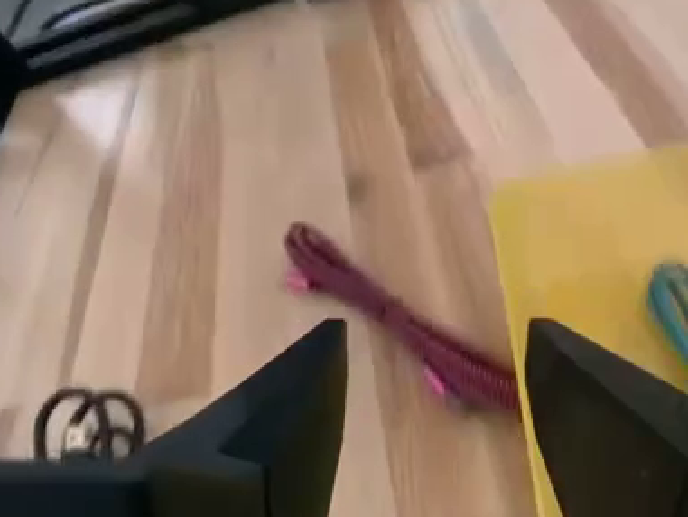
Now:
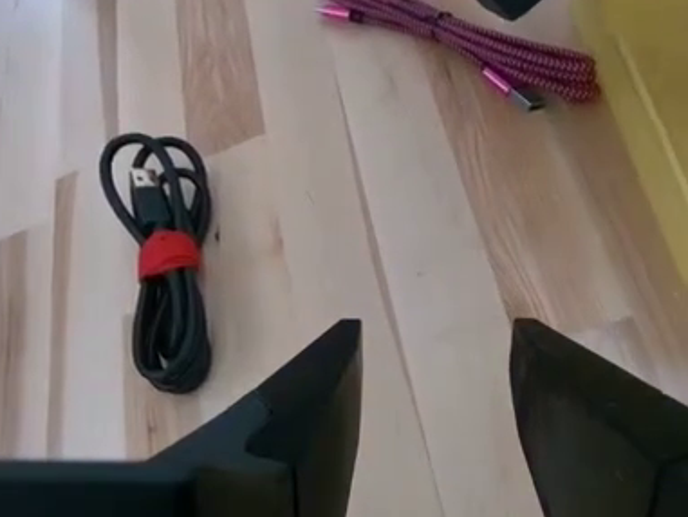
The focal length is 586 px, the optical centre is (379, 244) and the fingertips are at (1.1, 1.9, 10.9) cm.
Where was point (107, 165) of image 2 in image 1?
[44, 417]
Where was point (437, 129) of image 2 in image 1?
[376, 424]
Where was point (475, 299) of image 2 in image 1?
out of view
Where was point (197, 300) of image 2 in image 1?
out of view
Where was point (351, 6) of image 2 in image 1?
[311, 277]
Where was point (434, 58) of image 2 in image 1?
[381, 341]
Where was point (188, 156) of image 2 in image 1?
[129, 409]
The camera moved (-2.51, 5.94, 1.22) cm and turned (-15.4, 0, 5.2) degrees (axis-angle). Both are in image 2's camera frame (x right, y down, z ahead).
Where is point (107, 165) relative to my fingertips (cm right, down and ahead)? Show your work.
In image 1: (44, 417)
Lens distortion: small
Without the rotation = (44, 417) rotated by (15.4, 0, -5.2) degrees = (69, 283)
Disparity in y = 283 - 165 = 118 px
Pixels from centre = 283 - 244 = 39 px
Depth = (focal length * move down - pixels from centre * move ahead) / disparity = (586 * 5.94 - 39 * 1.22) / 118 = (3480.84 - 47.58) / 118 = 3433.26 / 118 = 29.1 cm
Right of the camera = (x - centre x) * depth / focal length = (107 - 379) * 29.1 / 586 = -13.5 cm
Down from the camera = (y - centre y) * depth / focal length = (165 - 244) * 29.1 / 586 = -3.9 cm
From the fingertips = (right, down, depth) - fingertips = (-13.5, -3.9, 29.1) - (1.1, 1.9, 10.9) = (-14.6, -5.8, 18.2) cm
Would closing now pinch that exact spot? no
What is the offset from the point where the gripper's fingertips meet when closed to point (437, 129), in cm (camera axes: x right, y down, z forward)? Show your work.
In image 1: (376, 424)
Lens distortion: small
Without the rotation = (376, 424) rotated by (15.4, 0, -5.2) degrees = (385, 261)
Disparity in y = 261 - 129 = 132 px
Pixels from centre = 261 - 244 = 17 px
Depth = (focal length * move down - pixels from centre * move ahead) / disparity = (586 * 5.94 - 17 * 1.22) / 132 = (3480.84 - 20.74) / 132 = 3460.1 / 132 = 26.2 cm
Right of the camera = (x - centre x) * depth / focal length = (437 - 379) * 26.2 / 586 = 2.6 cm
Down from the camera = (y - centre y) * depth / focal length = (129 - 244) * 26.2 / 586 = -5.1 cm
From the fingertips = (right, down, depth) - fingertips = (2.6, -5.1, 26.2) - (1.1, 1.9, 10.9) = (1.5, -7.0, 15.3) cm
Would closing now pinch that exact spot? no
